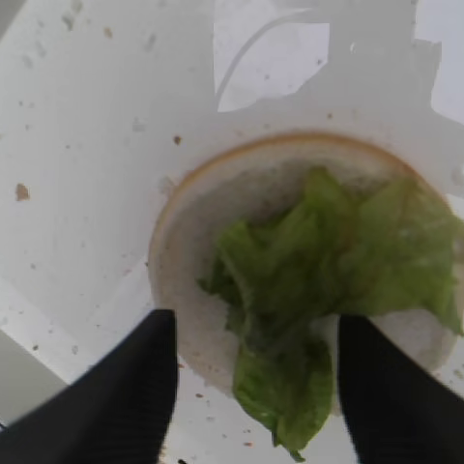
Query: how much further forward from the jaw tips to the bun near (189, 250)
Answer in a sentence.
Result: The bun near (189, 250) lies ahead of the gripper tips, along the gripper axis, by 3.0 cm.
Query: Give me the in-plane correction for aiming the gripper at the lettuce near (334, 281). Answer in a sentence.
Result: For a straight-on approach to the lettuce near (334, 281), shift the end effector 1.8 cm right and 1.9 cm up.
Query: How should I move, left or right, to get my gripper in line with the bun near (189, 250)? Answer in a sentence.
Result: From the hand's current position, the bun near (189, 250) is to the left.
Query: From the wrist camera's point of view, how high or low is the bun near (189, 250) relative to the gripper's aim? Answer in a sentence.
Result: In the tool frame, the up-or-down offset from the tool line to the bun near (189, 250) is 1.3 cm up.
